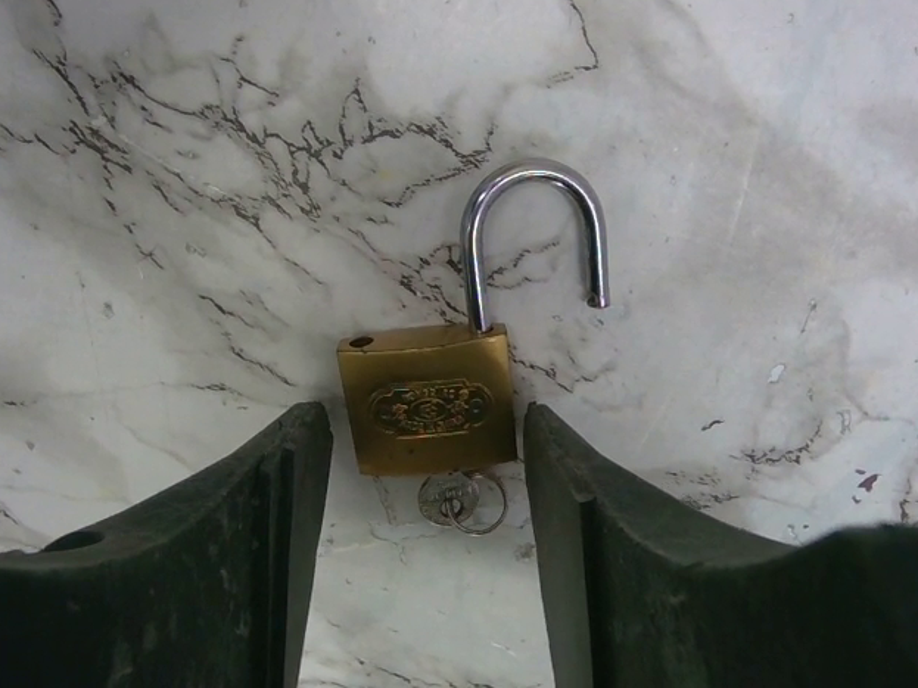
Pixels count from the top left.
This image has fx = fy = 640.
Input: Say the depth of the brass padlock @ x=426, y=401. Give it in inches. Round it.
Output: 6 in.
